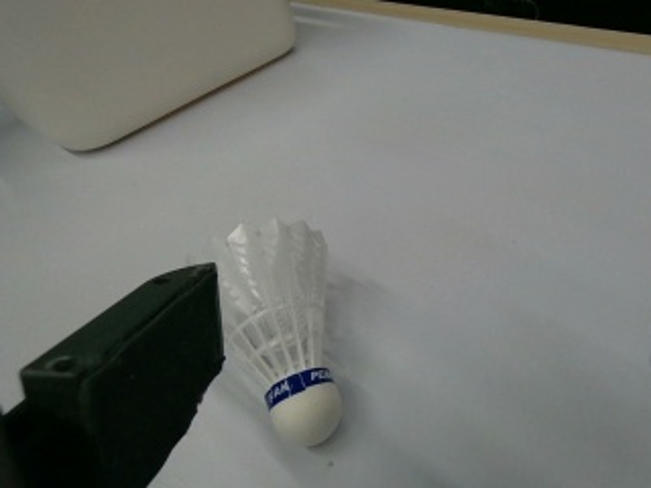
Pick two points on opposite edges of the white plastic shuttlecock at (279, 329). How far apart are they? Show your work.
True span: about 7.9 cm
Edges: (267, 225), (292, 439)
Span in the image = sqrt((292 - 267)^2 + (439 - 225)^2) = 215 px
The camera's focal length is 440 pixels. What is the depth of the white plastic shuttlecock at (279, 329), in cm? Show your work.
Depth = focal length * true span / span in the image = 440 * 7.9 / 215 = 16.2 cm
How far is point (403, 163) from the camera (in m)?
0.28
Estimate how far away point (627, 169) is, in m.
0.25
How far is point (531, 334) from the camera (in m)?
0.18
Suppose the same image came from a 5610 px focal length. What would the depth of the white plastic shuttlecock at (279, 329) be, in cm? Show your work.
Depth = focal length * true span / span in the image = 5610 * 7.9 / 215 = 206.1 cm
